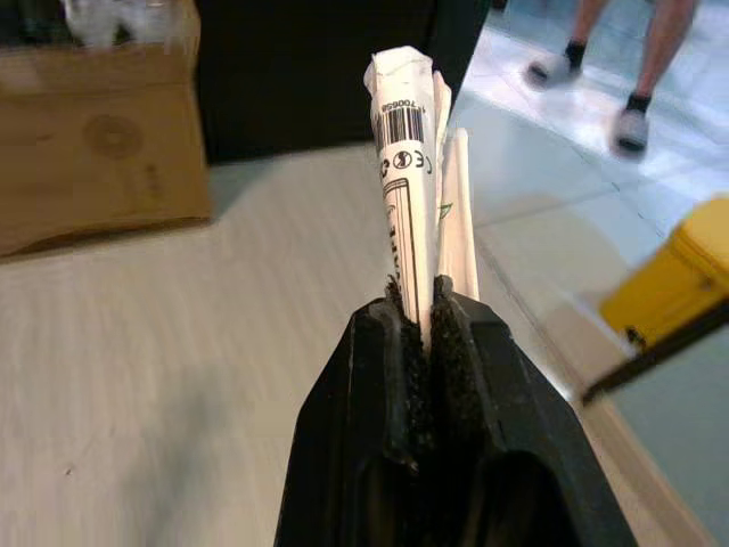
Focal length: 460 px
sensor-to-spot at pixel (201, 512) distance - 0.639 metres
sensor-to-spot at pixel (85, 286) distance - 0.817 metres
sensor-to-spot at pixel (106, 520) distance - 0.620 metres
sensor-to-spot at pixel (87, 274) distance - 0.832 metres
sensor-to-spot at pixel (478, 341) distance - 0.071 metres
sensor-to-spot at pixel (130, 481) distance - 0.649 metres
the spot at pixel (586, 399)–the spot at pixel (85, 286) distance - 0.930 metres
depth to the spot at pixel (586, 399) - 0.843 metres
